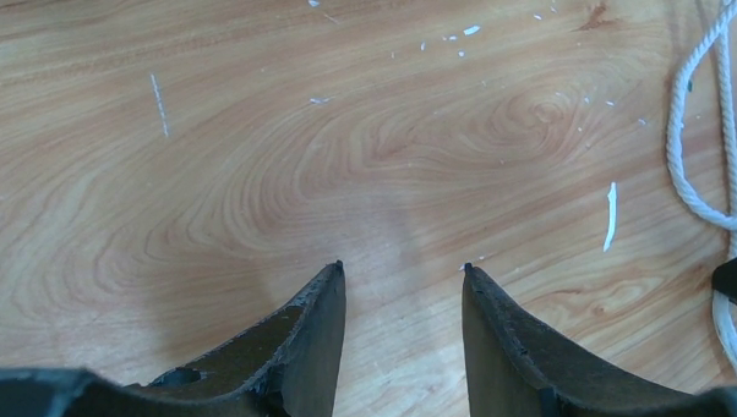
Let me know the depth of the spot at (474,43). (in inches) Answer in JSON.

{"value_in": 9.1}

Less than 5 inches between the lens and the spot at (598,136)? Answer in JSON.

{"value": false}

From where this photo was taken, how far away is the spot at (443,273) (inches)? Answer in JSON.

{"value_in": 8.2}

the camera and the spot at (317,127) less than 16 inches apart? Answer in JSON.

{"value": true}

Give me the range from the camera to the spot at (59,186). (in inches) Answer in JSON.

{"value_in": 6.8}

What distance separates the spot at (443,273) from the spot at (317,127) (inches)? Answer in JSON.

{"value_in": 2.9}

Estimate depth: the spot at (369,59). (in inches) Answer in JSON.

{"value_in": 8.4}

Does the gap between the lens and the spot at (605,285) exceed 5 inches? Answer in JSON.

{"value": true}

